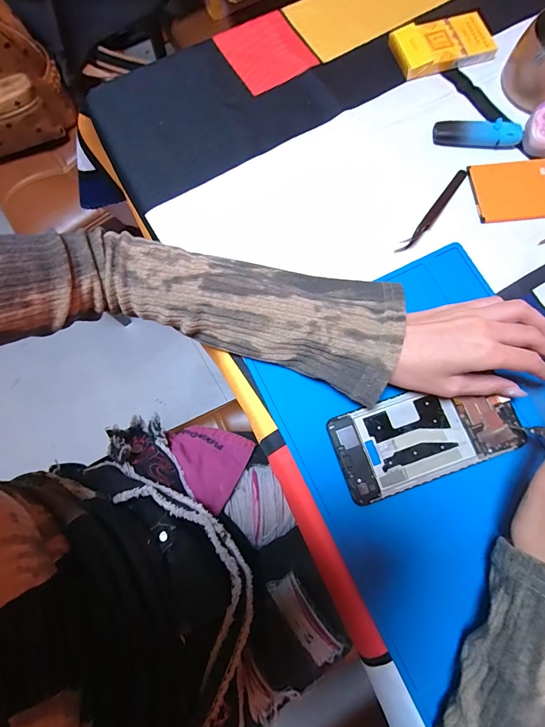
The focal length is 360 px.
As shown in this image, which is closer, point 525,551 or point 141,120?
point 525,551

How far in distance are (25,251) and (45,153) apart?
0.70 meters

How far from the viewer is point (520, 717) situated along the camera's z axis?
208 mm

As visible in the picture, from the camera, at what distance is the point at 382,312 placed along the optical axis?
0.28 meters

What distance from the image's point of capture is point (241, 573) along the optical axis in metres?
0.38

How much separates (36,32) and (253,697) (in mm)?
1068

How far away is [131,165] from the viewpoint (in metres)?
0.36

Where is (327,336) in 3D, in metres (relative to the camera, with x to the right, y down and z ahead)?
(0.042, -0.020, 0.272)

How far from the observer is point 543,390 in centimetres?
30.5

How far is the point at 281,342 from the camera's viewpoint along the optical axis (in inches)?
11.13

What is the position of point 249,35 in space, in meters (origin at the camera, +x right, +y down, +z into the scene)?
(-0.025, -0.361, 0.391)

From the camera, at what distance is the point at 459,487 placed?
0.29m

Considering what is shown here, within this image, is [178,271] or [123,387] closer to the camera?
[178,271]

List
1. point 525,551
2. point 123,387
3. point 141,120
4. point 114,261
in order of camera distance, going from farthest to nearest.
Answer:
1. point 123,387
2. point 141,120
3. point 114,261
4. point 525,551

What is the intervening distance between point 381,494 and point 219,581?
0.21 m

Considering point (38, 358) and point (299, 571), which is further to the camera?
point (38, 358)

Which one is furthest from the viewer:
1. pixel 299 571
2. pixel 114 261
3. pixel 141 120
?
pixel 299 571

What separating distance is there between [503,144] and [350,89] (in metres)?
0.17

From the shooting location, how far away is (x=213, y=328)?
11.63 inches

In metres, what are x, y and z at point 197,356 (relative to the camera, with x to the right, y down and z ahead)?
(-0.234, -0.023, 1.124)

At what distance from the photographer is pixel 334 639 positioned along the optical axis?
0.39 meters

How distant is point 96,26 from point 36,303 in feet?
2.83

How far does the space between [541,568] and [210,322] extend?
0.28 meters
